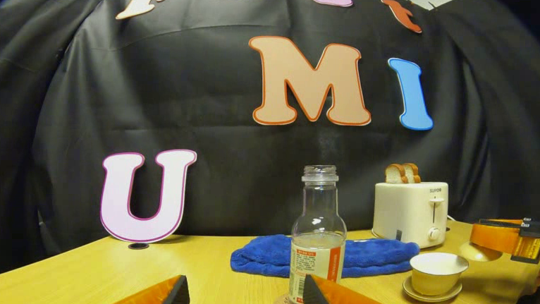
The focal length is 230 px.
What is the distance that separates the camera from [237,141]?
61.0 cm

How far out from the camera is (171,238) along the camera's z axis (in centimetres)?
54.2

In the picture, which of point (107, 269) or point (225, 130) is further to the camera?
point (225, 130)

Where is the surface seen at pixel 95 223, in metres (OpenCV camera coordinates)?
(-0.573, 0.248, 0.544)

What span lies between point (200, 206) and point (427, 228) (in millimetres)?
575

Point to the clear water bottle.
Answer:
(318,233)

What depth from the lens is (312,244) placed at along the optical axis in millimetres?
193

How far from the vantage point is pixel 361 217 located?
598 mm

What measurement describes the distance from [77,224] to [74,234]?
0.056m

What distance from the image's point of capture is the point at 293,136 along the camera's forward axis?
24.36 inches

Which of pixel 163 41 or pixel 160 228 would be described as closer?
pixel 160 228

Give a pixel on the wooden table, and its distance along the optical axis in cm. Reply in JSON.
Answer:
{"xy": [80, 283], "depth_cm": 20.5}

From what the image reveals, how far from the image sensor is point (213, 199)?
1.932ft

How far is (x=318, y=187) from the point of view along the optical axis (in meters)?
0.217

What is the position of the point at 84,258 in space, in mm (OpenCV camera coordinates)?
(-400, 246, 311)

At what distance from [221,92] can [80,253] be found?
2.018ft

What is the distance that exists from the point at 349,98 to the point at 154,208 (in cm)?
68.2

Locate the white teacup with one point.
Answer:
[438,270]

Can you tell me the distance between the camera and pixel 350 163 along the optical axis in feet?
2.030

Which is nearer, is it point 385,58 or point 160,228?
point 160,228
